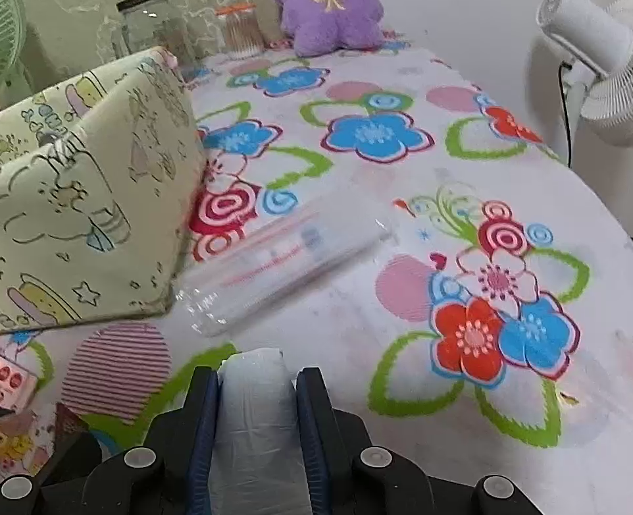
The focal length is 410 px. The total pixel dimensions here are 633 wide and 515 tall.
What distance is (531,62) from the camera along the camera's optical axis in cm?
63.8

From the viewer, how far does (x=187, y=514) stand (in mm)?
63

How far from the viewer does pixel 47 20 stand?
48.2 cm

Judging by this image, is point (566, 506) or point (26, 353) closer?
point (566, 506)

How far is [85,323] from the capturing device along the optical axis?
7.25 inches

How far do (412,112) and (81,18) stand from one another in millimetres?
563

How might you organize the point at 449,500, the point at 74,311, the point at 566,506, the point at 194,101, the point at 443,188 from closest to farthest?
the point at 449,500, the point at 566,506, the point at 74,311, the point at 443,188, the point at 194,101

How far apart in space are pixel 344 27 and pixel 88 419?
49.2cm

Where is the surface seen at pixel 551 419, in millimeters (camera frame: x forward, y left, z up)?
(120, -87, -56)

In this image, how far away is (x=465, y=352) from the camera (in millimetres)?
149

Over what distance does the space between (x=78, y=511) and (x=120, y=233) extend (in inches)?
4.47

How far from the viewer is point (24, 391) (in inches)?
5.94

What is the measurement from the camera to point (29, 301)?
0.541 feet

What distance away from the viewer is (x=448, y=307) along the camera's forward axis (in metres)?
0.165

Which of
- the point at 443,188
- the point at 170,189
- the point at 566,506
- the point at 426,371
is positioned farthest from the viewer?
the point at 443,188

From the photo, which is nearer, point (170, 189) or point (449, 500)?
point (449, 500)

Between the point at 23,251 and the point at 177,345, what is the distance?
0.083 m

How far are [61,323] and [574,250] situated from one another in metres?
0.267

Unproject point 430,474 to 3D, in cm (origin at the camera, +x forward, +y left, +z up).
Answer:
(11.6, -4.0, -7.0)

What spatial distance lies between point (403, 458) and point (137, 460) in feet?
0.183

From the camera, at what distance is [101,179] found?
0.135m

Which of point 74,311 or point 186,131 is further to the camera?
point 186,131

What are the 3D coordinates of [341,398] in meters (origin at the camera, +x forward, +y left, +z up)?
(0.142, -0.010, -0.051)
